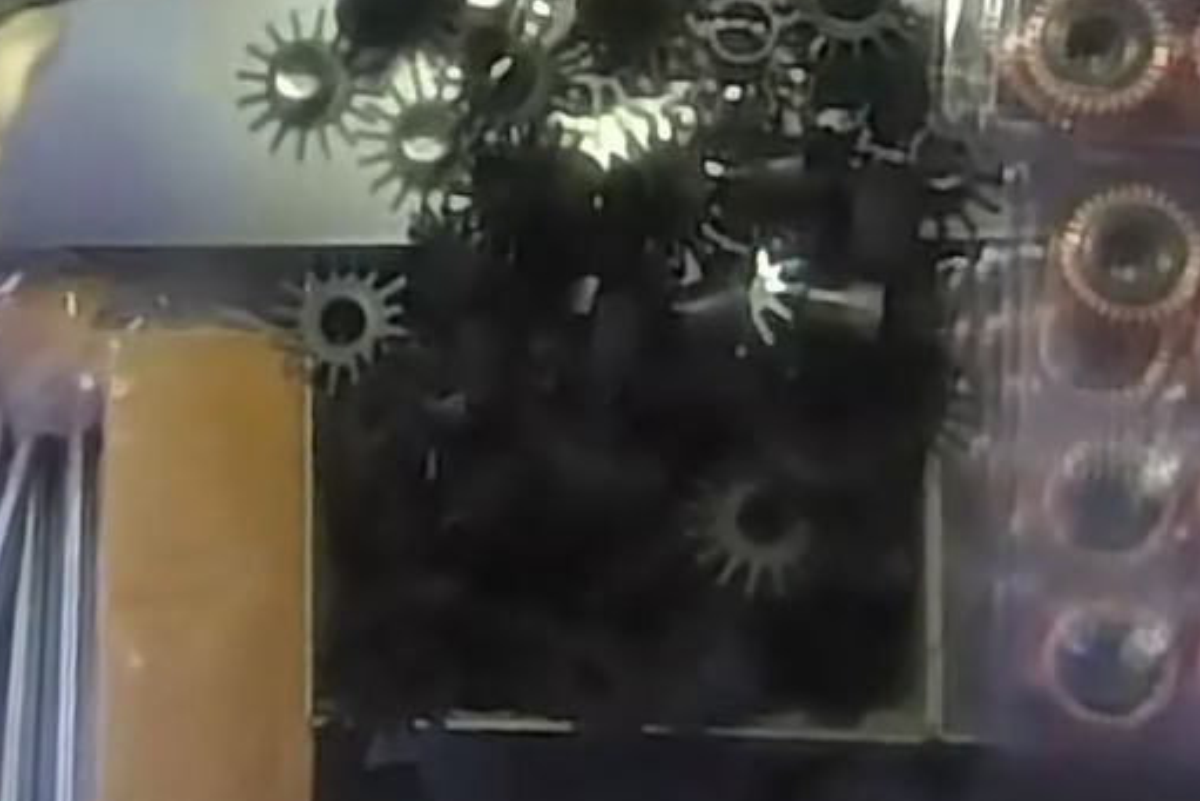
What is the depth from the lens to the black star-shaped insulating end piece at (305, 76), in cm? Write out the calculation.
Edge pixels: (296, 12), (296, 160)
Real size across the line of sight ~ 4.9 cm
Apparent size = 160 - 12 = 148 px
Focal length ~ 1710 px
Distance from the camera = focal length * real size / apparent size = 1710 * 4.9 / 148 = 56.6 cm
